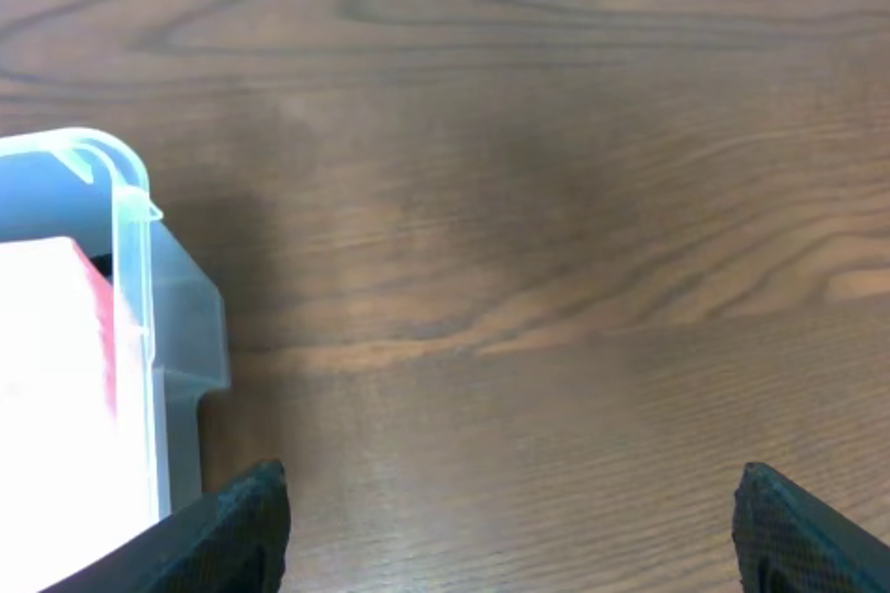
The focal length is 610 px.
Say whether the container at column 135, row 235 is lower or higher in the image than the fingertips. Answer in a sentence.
In the image, the container at column 135, row 235 appears higher than the fingertips.

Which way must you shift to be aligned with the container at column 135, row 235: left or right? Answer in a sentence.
To bring the tool in line with the container at column 135, row 235, nudge it left.

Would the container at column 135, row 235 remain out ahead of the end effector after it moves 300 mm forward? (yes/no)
no

